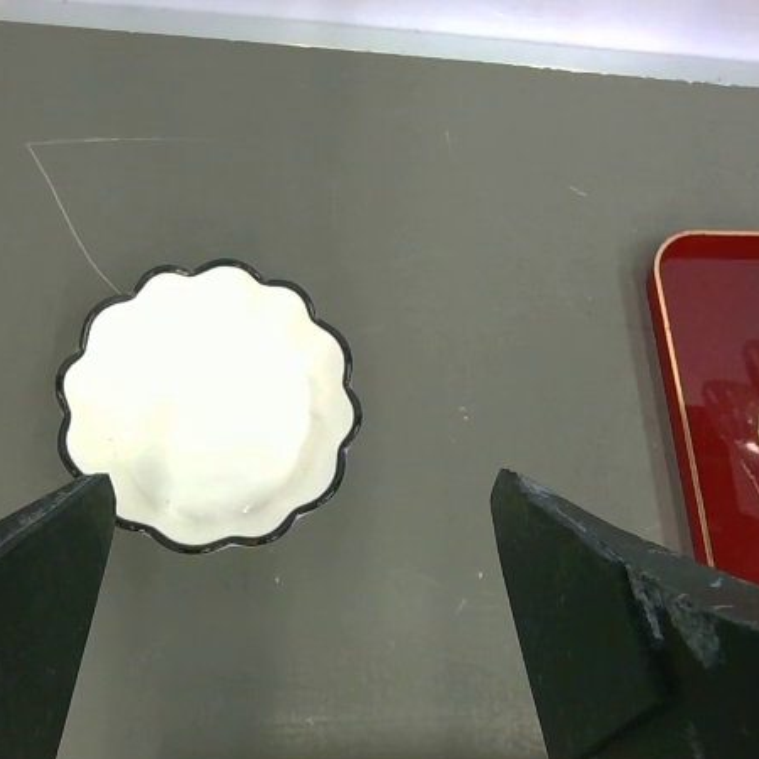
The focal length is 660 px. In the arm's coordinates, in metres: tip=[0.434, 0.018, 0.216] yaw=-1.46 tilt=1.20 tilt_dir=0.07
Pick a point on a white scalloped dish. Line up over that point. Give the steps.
White scalloped dish: at (206, 395)
Spot straight below the gripper: (269, 568)
Gap right in the image: about -0.034 m
Gap up in the image: about 0.084 m
Image right, in the arm's axes = (cos(yaw), sin(yaw)) = (cos(-1.46), sin(-1.46)) = (0.111, -0.994)
Image up, in the arm's axes = (-sin(yaw), cos(yaw)) = (0.994, 0.111)
Move = gap right * image right + gap up * image up = -0.034 * (0.111, -0.994) + 0.084 * (0.994, 0.111) = (0.080, 0.043) m
Target = tip + move = (0.434, 0.018) + (0.080, 0.043) = (0.514, 0.061) m
Length of the move = sqrt(0.080^2 + 0.043^2) = 0.091 m
Lined up before moving (within 0.02 m)? 0.091 >= 0.02, so no
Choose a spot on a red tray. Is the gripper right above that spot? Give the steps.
Red tray: at (746, 392)
Spot straight below the gripper: (269, 568)
Gap right in the image: about 0.274 m
Gap up in the image: about 0.099 m
Image right, in the arm's axes = (cos(yaw), sin(yaw)) = (cos(-1.46), sin(-1.46)) = (0.111, -0.994)
Image up, in the arm's axes = (-sin(yaw), cos(yaw)) = (0.994, 0.111)
Move = gap right * image right + gap up * image up = 0.274 * (0.111, -0.994) + 0.099 * (0.994, 0.111) = (0.129, -0.261) m
Target = tip + move = (0.434, 0.018) + (0.129, -0.261) = (0.563, -0.243) m
Length of the move = sqrt(0.129^2 + (-0.261)^2) = 0.291 m
Lined up (within 0.02 m)? 0.291 >= 0.02, so no
